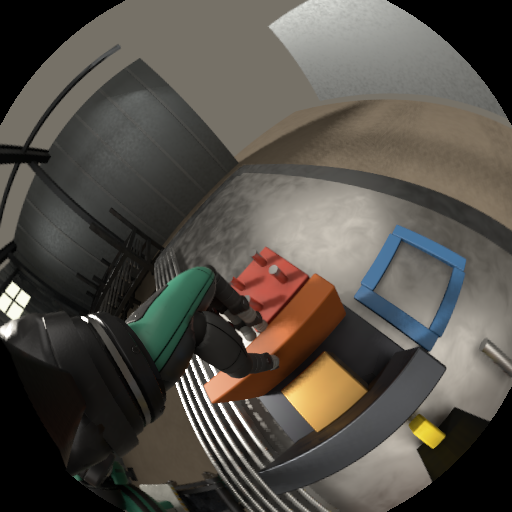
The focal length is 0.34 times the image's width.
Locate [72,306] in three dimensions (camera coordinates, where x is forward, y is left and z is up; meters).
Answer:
(2.306, 4.365, -1.201)

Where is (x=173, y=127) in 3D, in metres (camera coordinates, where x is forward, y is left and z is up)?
(2.661, 1.747, 2.722)

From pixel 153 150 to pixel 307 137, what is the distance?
3.107m

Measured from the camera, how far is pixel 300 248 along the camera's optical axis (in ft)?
1.358

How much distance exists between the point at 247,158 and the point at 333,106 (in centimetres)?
302.2

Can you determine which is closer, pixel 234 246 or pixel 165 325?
pixel 165 325

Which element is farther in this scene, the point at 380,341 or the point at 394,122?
the point at 394,122

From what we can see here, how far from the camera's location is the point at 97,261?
284.6 centimetres

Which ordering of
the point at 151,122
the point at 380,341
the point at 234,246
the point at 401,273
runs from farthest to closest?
the point at 151,122, the point at 234,246, the point at 401,273, the point at 380,341

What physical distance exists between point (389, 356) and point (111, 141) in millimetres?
4407

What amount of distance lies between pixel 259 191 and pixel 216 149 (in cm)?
358.8

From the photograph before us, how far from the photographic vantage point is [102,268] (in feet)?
9.827

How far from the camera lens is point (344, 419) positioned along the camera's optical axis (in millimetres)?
98

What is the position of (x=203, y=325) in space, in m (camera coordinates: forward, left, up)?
(0.088, 0.029, -0.039)

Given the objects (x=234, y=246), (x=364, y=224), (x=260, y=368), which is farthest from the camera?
(x=234, y=246)

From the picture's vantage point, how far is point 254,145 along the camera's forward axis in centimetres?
412.6

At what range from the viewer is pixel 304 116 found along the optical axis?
3.684 m

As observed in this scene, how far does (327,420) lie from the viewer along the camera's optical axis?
0.121 meters

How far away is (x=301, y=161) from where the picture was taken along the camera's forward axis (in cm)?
221.8

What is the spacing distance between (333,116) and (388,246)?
4229mm

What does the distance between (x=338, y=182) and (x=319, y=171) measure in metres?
0.115

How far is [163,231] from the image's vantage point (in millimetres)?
3582

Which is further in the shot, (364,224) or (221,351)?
(364,224)
